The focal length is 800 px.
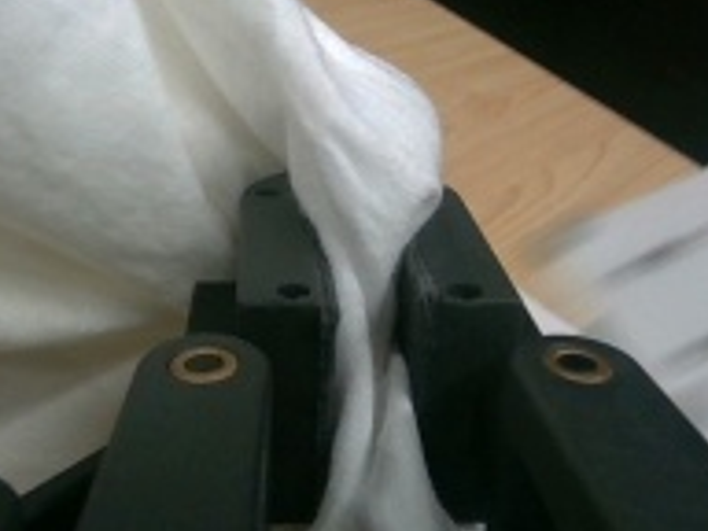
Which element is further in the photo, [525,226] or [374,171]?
[525,226]

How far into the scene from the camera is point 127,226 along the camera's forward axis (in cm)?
9.8

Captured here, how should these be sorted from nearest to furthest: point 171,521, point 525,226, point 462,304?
point 171,521
point 462,304
point 525,226

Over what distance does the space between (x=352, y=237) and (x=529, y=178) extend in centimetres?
37.8

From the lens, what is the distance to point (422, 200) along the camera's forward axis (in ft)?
0.322

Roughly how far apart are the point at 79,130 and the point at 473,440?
2.22 inches

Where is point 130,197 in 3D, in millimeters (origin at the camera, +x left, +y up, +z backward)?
(28, 8, -97)

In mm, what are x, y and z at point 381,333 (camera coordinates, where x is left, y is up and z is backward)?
(-3, -7, -88)

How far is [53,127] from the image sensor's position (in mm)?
91

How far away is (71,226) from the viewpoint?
0.314 feet

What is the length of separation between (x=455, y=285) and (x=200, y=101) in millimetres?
41

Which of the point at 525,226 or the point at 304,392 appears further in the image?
the point at 525,226

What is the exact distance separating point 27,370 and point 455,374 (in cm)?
6.2

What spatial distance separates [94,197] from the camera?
9.5 centimetres

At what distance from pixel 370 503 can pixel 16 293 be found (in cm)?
5.3

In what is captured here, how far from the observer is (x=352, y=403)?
84 millimetres

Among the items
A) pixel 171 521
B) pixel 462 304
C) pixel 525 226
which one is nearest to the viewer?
pixel 171 521

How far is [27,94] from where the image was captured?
8.9cm

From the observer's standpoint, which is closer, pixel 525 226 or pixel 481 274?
pixel 481 274

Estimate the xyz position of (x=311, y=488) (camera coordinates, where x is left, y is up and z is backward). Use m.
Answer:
(0.005, -0.022, -0.082)

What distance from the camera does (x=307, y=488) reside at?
82 millimetres

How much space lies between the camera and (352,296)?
89mm
